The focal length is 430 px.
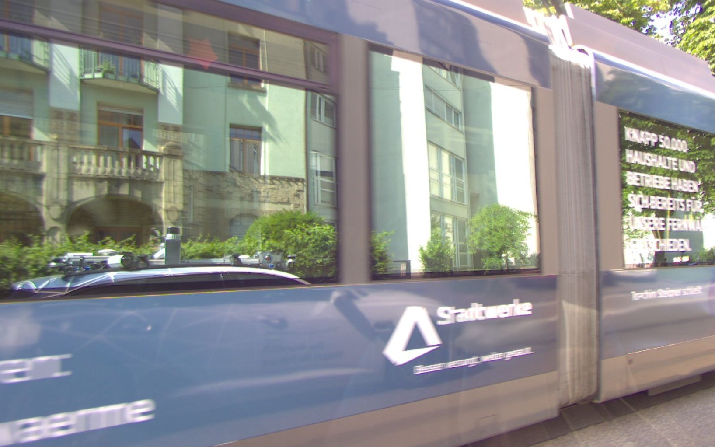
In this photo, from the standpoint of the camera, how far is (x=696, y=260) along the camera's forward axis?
399 centimetres

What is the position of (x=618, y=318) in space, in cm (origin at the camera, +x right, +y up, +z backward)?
(207, -72, -332)

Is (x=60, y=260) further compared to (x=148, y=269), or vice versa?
(x=148, y=269)

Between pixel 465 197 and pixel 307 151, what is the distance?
2.39 metres

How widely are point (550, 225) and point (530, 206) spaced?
20 cm

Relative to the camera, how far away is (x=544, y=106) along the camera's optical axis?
10.4ft

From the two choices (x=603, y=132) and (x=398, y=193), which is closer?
(x=398, y=193)

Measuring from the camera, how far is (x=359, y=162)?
85.4 inches

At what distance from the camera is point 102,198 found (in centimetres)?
195

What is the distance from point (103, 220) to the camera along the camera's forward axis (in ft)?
6.08

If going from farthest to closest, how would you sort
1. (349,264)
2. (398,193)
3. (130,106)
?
(349,264) → (130,106) → (398,193)

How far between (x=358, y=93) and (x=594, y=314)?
246 centimetres

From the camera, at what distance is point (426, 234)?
2725 millimetres

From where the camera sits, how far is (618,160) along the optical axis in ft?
11.3

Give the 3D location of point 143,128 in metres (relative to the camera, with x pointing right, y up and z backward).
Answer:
(-1.93, 0.82, -3.98)

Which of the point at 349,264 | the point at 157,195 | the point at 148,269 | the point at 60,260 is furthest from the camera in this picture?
the point at 349,264

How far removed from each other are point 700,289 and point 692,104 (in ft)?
5.68

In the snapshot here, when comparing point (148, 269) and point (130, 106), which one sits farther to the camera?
point (130, 106)

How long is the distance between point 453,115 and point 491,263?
3.33 ft

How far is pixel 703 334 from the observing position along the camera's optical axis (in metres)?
4.01

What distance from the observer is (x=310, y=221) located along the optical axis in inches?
189

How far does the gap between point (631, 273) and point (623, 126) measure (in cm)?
118

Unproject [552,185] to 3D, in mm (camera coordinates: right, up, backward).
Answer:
(1387, 260, -3024)
